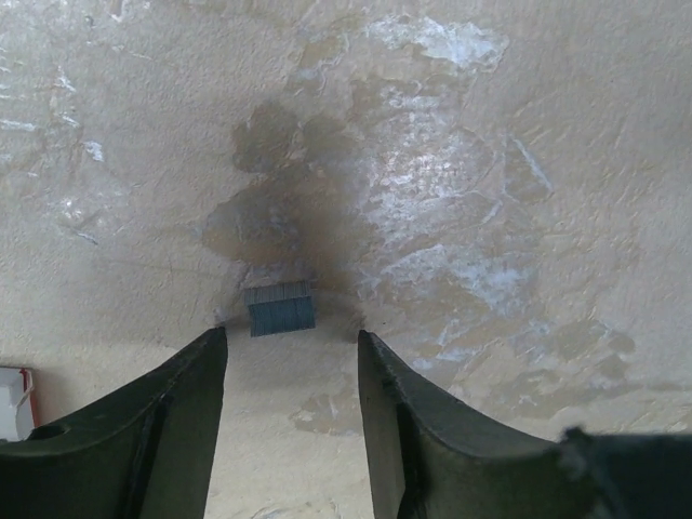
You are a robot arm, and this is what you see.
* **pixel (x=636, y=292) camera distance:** 159 mm
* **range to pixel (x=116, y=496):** 62 mm
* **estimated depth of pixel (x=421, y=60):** 111 mm
